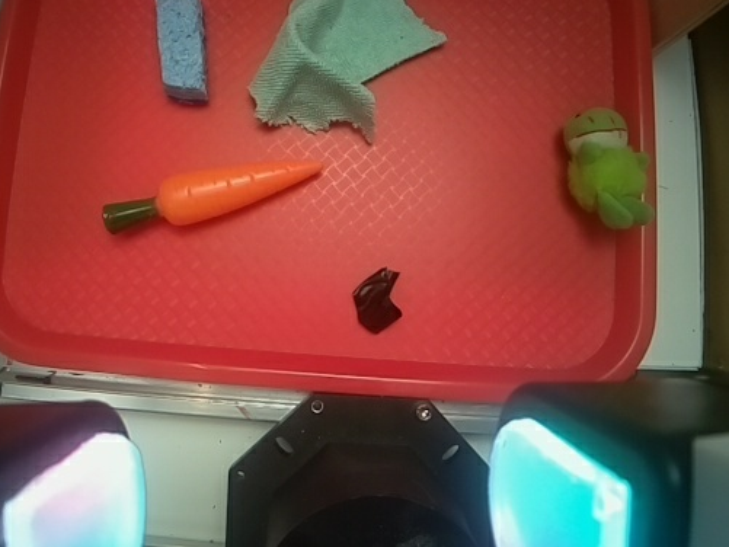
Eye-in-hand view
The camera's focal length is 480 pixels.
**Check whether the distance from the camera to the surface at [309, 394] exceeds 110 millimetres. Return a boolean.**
true

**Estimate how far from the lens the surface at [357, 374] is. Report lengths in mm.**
Around 271 millimetres.

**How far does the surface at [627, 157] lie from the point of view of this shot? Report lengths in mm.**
It's about 272 millimetres away.

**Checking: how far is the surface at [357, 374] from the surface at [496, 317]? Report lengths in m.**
About 0.089 metres apart.

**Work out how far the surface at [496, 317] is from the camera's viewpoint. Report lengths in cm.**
That's 29.2 centimetres.

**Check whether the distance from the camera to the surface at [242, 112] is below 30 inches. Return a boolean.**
true

